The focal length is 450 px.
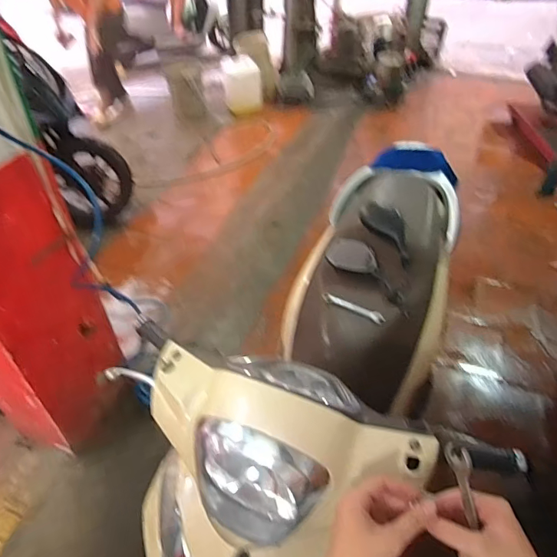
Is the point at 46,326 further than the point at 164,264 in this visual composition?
No

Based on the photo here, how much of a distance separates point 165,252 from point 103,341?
1.285 meters

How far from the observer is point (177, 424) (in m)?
0.661

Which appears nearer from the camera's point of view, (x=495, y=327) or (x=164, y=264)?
(x=495, y=327)

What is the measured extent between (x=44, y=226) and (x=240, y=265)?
1147 millimetres

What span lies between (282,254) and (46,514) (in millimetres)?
1458

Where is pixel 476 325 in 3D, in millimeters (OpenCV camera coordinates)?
(897, 213, 2047)

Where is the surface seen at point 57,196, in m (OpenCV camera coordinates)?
(-0.587, -0.217, 1.199)

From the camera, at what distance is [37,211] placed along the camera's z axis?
3.787ft

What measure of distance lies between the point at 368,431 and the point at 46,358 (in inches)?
43.16

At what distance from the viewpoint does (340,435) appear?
0.582 metres

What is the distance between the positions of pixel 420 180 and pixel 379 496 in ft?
3.670

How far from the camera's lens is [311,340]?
114.2cm

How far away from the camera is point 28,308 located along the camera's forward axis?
1.221m

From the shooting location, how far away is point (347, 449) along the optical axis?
0.577 m

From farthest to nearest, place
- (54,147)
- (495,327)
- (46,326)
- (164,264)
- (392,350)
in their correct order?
1. (164,264)
2. (54,147)
3. (495,327)
4. (46,326)
5. (392,350)

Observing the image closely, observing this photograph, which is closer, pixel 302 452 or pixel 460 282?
pixel 302 452

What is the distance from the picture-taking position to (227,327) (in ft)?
6.688

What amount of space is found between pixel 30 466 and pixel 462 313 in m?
1.881

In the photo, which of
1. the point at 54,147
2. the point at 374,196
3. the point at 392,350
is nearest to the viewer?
the point at 392,350

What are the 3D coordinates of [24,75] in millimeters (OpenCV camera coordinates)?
(-1202, -959, 2137)

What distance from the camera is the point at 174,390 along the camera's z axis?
664mm

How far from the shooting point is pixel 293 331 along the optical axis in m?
1.255
